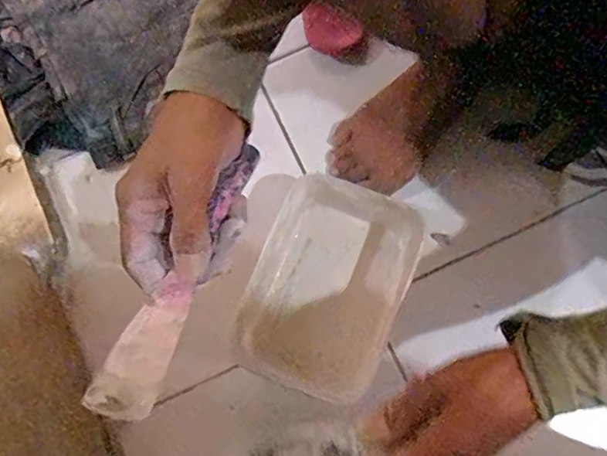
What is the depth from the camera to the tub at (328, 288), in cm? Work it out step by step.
Edges: (364, 188), (287, 386)
Actual size across the line of sight ≈ 21.4 cm
Size in the image = √((364 − 287)² + (386 − 188)²) = 212 px
Focal length ≈ 530 px
Depth = focal length × actual size ÷ size in the image = 530 × 21.4 ÷ 212 = 53.5 cm
